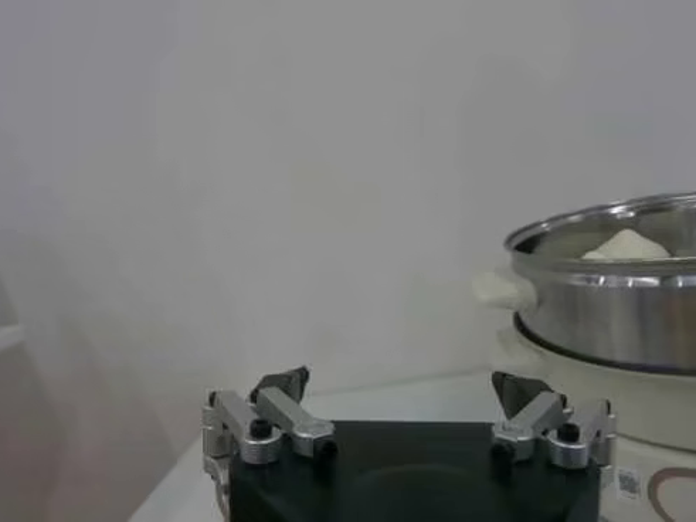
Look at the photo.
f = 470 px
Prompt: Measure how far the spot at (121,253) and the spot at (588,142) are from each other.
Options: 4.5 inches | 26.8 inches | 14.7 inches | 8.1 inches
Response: 26.8 inches

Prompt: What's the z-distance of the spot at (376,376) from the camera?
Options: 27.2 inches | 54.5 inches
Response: 27.2 inches

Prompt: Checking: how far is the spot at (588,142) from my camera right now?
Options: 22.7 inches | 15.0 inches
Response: 22.7 inches

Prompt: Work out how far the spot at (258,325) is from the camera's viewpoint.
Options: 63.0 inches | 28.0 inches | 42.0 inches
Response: 28.0 inches

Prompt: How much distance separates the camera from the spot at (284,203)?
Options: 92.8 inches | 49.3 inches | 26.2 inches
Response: 26.2 inches

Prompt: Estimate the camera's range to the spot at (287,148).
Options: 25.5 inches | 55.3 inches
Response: 25.5 inches

